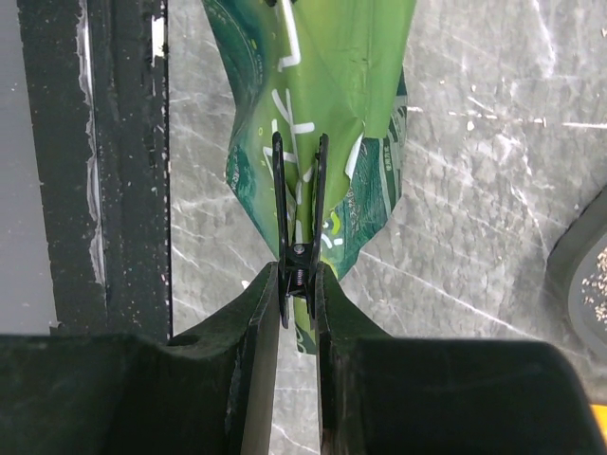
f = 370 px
Query: In this picture, how far from the camera is the spot at pixel (x=50, y=289)?
(1) 22 cm
(2) 59 cm
(3) 95 cm
(4) 36 cm
Result: 4
Query: depth from camera for the spot at pixel (x=447, y=227)
(1) 23 cm
(2) 33 cm
(3) 50 cm
Result: 2
Query: Now find how far the spot at pixel (x=512, y=200) is from the spot at pixel (x=235, y=259).
(1) 3 cm
(2) 7 cm
(3) 25 cm
(4) 13 cm
Result: 3
Query: For this image, determine the depth of the spot at pixel (x=512, y=200).
(1) 9 cm
(2) 4 cm
(3) 17 cm
(4) 33 cm
Result: 4
Query: Say how far the spot at pixel (x=206, y=76) is from the spot at pixel (x=447, y=227).
(1) 25 cm
(2) 5 cm
(3) 11 cm
(4) 2 cm
Result: 1
Query: Compute the norm of the vector from the spot at pixel (x=50, y=289) to the spot at pixel (x=499, y=114).
(1) 259 cm
(2) 80 cm
(3) 44 cm
(4) 144 cm
Result: 3
Query: Tell me the distance from the camera to the spot at pixel (x=235, y=259).
(1) 23 cm
(2) 35 cm
Result: 2
Query: Give the depth of the spot at pixel (x=499, y=114) relative to the camera.
(1) 31 cm
(2) 52 cm
Result: 1
